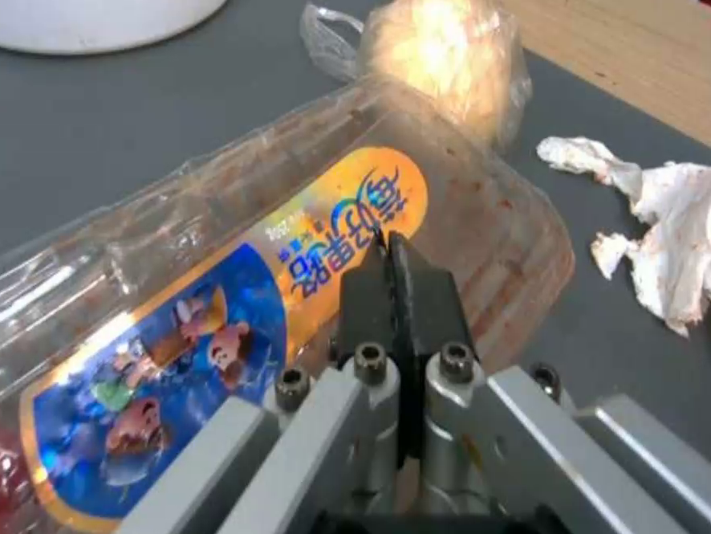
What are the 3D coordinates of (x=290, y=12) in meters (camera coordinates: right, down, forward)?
(-0.047, -0.139, 0.281)

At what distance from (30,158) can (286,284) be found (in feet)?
0.51

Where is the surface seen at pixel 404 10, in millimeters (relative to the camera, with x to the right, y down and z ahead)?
(24, -94, 189)

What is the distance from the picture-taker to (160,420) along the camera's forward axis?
0.320ft

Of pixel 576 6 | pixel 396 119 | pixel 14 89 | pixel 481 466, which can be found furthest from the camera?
pixel 576 6

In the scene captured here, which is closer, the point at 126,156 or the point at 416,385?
the point at 416,385

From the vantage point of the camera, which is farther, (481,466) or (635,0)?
(635,0)

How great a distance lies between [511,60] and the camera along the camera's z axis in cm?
19.1

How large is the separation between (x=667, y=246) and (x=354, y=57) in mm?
184

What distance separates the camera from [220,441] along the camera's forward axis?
0.226ft

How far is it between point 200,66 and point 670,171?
259 mm

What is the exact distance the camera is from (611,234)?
0.19m

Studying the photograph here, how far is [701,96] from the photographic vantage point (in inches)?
10.88

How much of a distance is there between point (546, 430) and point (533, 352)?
0.328 feet

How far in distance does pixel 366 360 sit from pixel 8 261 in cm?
15.7

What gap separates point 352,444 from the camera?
0.07 metres

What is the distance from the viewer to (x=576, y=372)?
0.497 feet

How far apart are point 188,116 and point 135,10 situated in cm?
6.1

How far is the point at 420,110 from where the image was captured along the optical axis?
0.18 metres

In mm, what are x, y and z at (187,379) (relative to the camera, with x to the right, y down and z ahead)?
(-44, 22, 103)

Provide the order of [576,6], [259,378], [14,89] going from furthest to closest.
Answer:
[576,6] > [14,89] > [259,378]

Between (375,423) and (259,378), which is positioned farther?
(259,378)

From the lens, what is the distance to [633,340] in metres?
0.16
